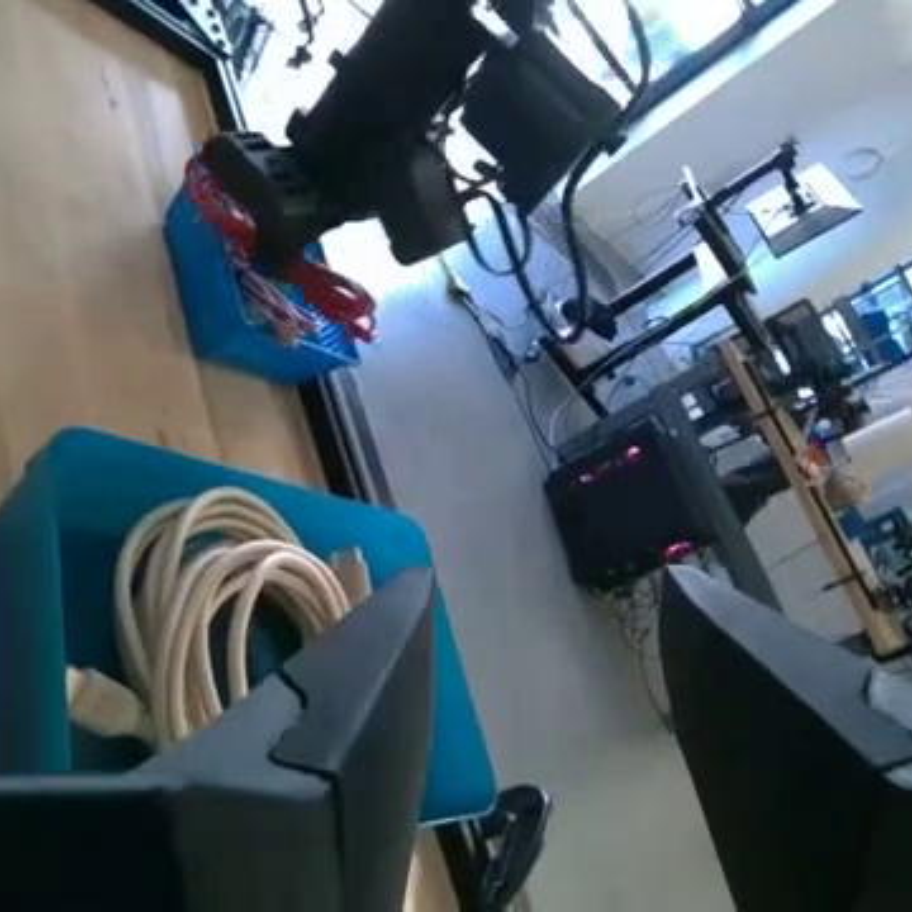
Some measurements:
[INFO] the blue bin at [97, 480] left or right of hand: left
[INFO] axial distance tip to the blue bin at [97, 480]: 251 millimetres
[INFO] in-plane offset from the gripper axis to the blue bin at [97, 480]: left by 187 millimetres; down by 85 millimetres
